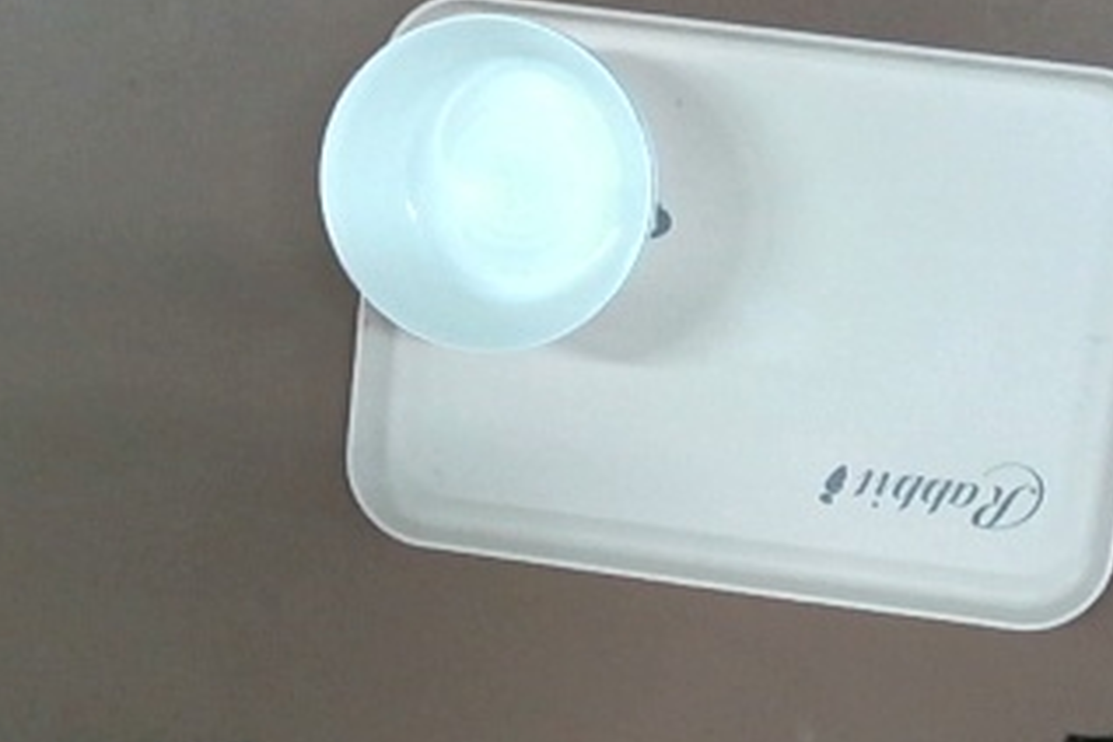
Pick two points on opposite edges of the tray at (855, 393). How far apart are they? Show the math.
Real size ≈ 21.9 cm
Edge pixels: (720, 585), (796, 34)
Size in the image = √((796 − 720)² + (585 − 34)²) = 556 px
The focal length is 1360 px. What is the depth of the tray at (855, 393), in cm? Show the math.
Depth = focal length × real size ÷ size in the image = 1360 × 21.9 ÷ 556 = 53.6 cm
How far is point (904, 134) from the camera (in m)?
0.520
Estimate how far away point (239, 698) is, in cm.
56.1
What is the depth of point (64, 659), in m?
0.564
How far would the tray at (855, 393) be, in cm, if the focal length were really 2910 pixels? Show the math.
Depth = focal length × real size ÷ size in the image = 2910 × 21.9 ÷ 556 = 114.6 cm
